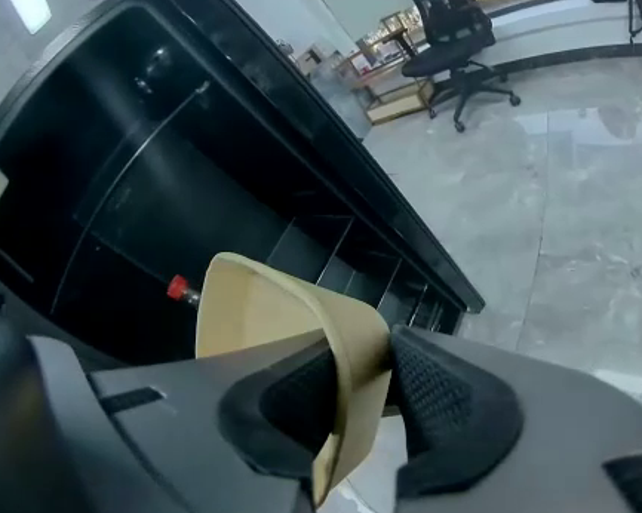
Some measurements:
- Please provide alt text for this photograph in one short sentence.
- A gripper holds a cream-coloured container in front of an open black cabinet.
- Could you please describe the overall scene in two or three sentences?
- A gripper with dark textured pads holds a pale, open container beside a large black cabinet with racks inside. An item with a red cap is visible just beyond the container. In the background, an office chair stands on a shiny grey tiled floor.
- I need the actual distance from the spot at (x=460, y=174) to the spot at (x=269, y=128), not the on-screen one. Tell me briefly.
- The estimated distance from the spot at (x=269, y=128) to the spot at (x=460, y=174) is 0.993 m.
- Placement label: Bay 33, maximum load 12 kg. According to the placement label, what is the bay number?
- The bay number is 33.
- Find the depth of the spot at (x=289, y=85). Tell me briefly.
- Relative to the camera, the spot at (x=289, y=85) sits at a depth of 0.190 m.
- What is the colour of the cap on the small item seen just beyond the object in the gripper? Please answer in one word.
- Red
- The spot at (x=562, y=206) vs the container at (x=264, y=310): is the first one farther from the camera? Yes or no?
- yes
